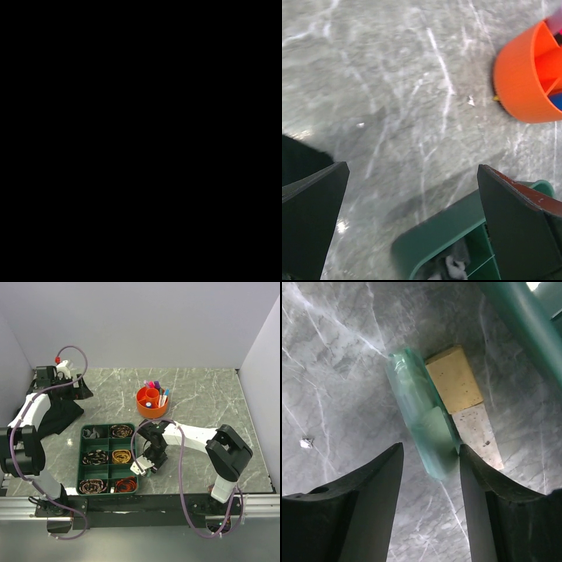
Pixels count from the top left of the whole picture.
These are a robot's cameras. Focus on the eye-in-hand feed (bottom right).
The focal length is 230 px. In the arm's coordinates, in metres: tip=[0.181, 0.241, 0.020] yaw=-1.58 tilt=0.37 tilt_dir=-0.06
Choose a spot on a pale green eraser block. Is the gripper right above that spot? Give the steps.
Pale green eraser block: at (422, 421)
Spot straight below the gripper: (430, 449)
Gap right in the picture ≈ -0.003 m
Gap up in the picture ≈ 0.025 m
Picture right, in the arm's axes = (cos(yaw), sin(yaw)) = (cos(-1.58), sin(-1.58)) = (-0.009, -1.000)
Picture up, in the arm's axes = (-sin(yaw), cos(yaw)) = (1.000, -0.009)
Move = gap right · picture right + gap up · picture up = -0.003 · (-0.009, -1.000) + 0.025 · (1.000, -0.009) = (0.025, 0.003) m
Target = tip + move = (0.181, 0.241) + (0.025, 0.003) = (0.206, 0.244) m
Length of the move = √(0.025² + 0.003²) = 0.025 m
Lined up (within 0.02 m)? 0.025 ≥ 0.02, so no
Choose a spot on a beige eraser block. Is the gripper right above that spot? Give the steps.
Beige eraser block: at (453, 377)
Spot straight below the gripper: (430, 449)
Gap right in the picture ≈ 0.014 m
Gap up in the picture ≈ 0.049 m
Picture right, in the arm's axes = (cos(yaw), sin(yaw)) = (cos(-1.58), sin(-1.58)) = (-0.009, -1.000)
Picture up, in the arm's axes = (-sin(yaw), cos(yaw)) = (1.000, -0.009)
Move = gap right · picture right + gap up · picture up = 0.014 · (-0.009, -1.000) + 0.049 · (1.000, -0.009) = (0.049, -0.014) m
Target = tip + move = (0.181, 0.241) + (0.049, -0.014) = (0.230, 0.227) m
Length of the move = √(0.049² + (-0.014)²) = 0.051 m
Lined up (within 0.02 m)? 0.051 ≥ 0.02, so no
